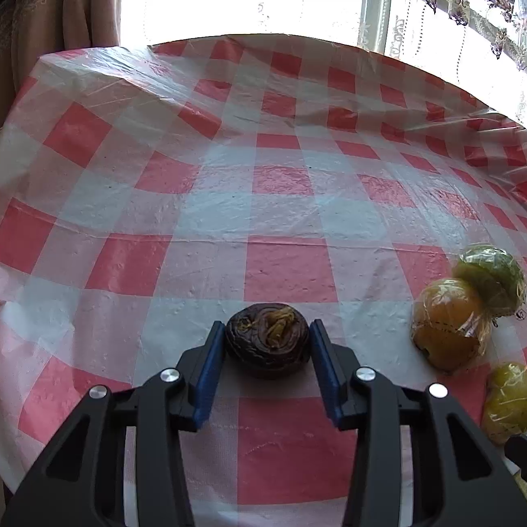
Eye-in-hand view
Prompt: Planning a pinch grasp on the dark wrinkled fruit near 266,337: how wide is it? Give it in meters. Round it.
Response: 0.04

Prompt: Judging from the image, how far is the green fruit near 478,257 from the dark wrinkled fruit near 266,337? Give it in meters. Round it.
Response: 0.13

Prompt: Please report the distance between the lens and the dark wrinkled fruit near 266,337. Give it in meters. Round it.
Response: 0.11

